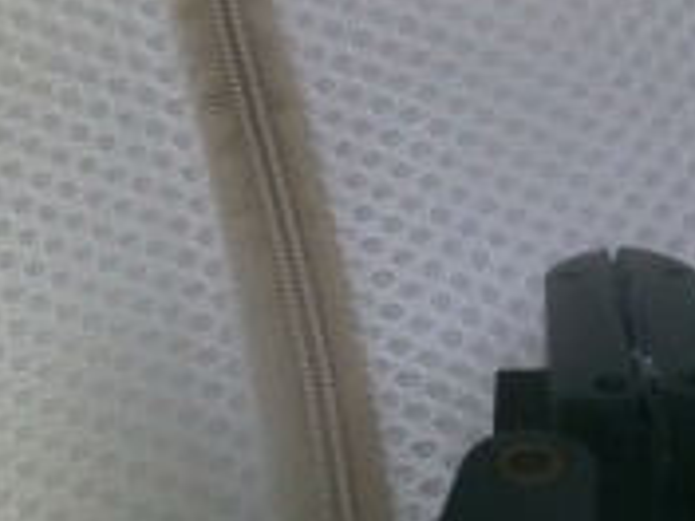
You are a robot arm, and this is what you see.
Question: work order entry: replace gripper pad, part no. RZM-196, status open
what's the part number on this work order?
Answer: RZM-196

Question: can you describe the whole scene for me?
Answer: a beige strip with two raised, stitched-looking lines, like a zipper, runs from top to bottom across a white fabric dotted with small holes. a dark gripper pokes in at the lower right corner. the picture is a bit blurry.

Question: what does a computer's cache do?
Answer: it keeps frequently used data close at hand so it can be reached faster.

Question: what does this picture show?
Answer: it's a close-up of white holey fabric with a beige zipper-like strip running down it, and a dark gripper in the lower right.

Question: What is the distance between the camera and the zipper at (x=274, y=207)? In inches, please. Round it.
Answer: 5 inches from the camera.

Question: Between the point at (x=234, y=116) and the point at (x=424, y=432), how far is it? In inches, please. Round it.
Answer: Around 2 inches, point to point.

